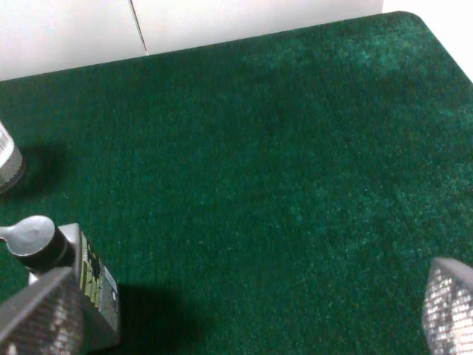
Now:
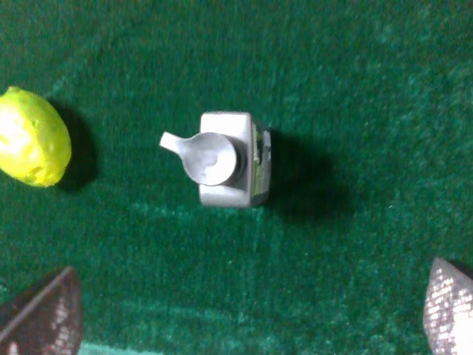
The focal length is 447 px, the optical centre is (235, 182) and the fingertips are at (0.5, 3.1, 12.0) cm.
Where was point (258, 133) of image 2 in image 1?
[92, 251]
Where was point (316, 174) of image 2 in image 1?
[164, 312]
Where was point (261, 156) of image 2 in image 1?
[97, 274]
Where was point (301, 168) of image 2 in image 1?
[149, 311]
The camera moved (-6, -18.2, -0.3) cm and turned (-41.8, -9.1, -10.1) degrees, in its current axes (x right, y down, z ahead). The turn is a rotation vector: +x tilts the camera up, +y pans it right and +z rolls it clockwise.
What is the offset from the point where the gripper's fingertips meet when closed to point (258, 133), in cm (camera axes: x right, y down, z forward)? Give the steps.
In image 1: (92, 251)
Lens distortion: small
Corrected for the turn = (92, 251) rotated by (41.8, 9.1, 10.1) degrees = (172, -129)
Shift in y = -129 - 133 = -262 px
Pixels from centre = -129 - 182 = -311 px
Depth = (focal length * move down - pixels from centre * move ahead) / shift = (447 * (-18.2) - (-311) * (-0.3)) / (-262) = (-8135.4 - 93.3) / (-262) = -8228.7 / (-262) = 31.4 cm
Right of the camera = (x - centre x) * depth / focal length = (258 - 235) * 31.4 / 447 = 1.6 cm
Down from the camera = (y - centre y) * depth / focal length = (133 - 182) * 31.4 / 447 = -3.4 cm
Offset = (right, down, depth) - fingertips = (1.6, -3.4, 31.4) - (0.5, 3.1, 12.0) = (1.1, -6.5, 19.4) cm
Would closing now pinch that exact spot? no
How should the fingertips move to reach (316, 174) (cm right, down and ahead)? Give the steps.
In image 1: (164, 312)
Lens distortion: small
Corrected for the turn = (164, 312) rotated by (41.8, 9.1, 10.1) degrees = (244, -40)
Shift in y = -40 - 174 = -214 px
Pixels from centre = -40 - 182 = -222 px
Depth = (focal length * move down - pixels from centre * move ahead) / shift = (447 * (-18.2) - (-222) * (-0.3)) / (-214) = (-8135.4 - 66.6) / (-214) = -8202 / (-214) = 38.3 cm
Right of the camera = (x - centre x) * depth / focal length = (316 - 235) * 38.3 / 447 = 6.9 cm
Down from the camera = (y - centre y) * depth / focal length = (174 - 182) * 38.3 / 447 = -0.7 cm
Offset = (right, down, depth) - fingertips = (6.9, -0.7, 38.3) - (0.5, 3.1, 12.0) = (6.4, -3.8, 26.3) cm
Would closing now pinch that exact spot? no
